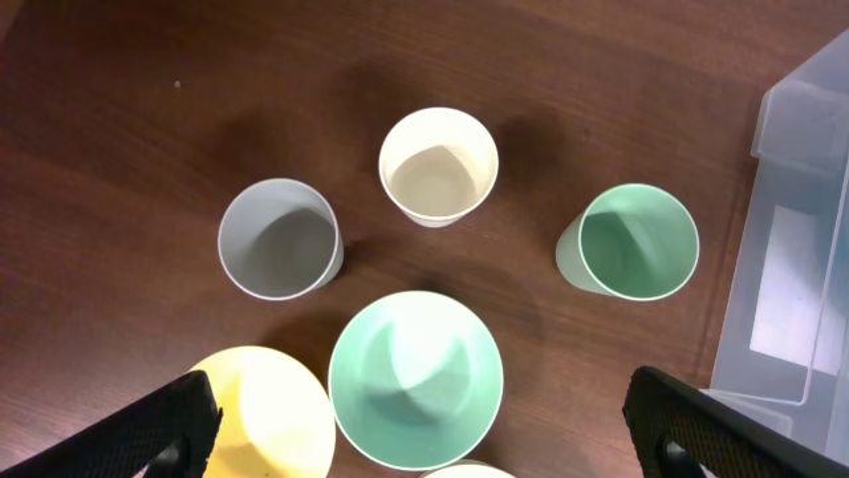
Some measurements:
[request] Would a 10 cm advance along the gripper axis move the fingertips beyond the level of the green cup at pixel (417, 373)? Yes or no?
[reply] no
[request] In the frame, are the jaws right or left of the yellow bowl at pixel (275, 442)?
[reply] right
[request] The green cup at pixel (417, 373) is fixed in place; which horizontal direction should the yellow bowl at pixel (275, 442) be shifted to reach it?
[reply] right
[request] Gripper should close in on the yellow bowl at pixel (275, 442). Down or up in the image?
[reply] down
